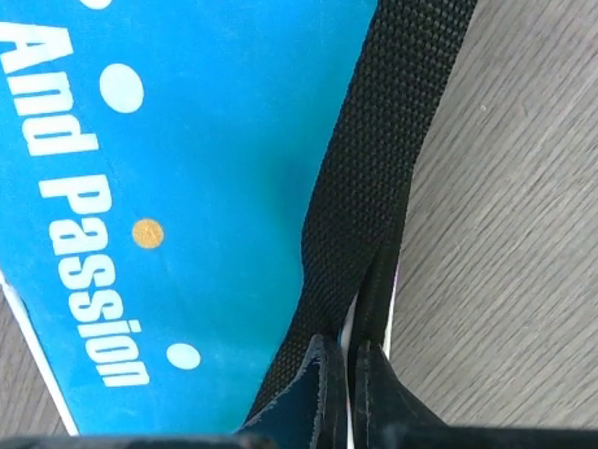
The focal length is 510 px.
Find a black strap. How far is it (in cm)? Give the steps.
Location: (352, 231)
Edges: (318, 180), (405, 205)
Size in the image = sqrt((405 - 318)^2 + (205 - 180)^2) = 91 px
Real size: about 2.4 cm
Depth = focal length * real size / size in the image = 510 * 2.4 / 91 = 13.5 cm
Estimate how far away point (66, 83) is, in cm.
13.6
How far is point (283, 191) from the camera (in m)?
0.143
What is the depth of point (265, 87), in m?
0.130
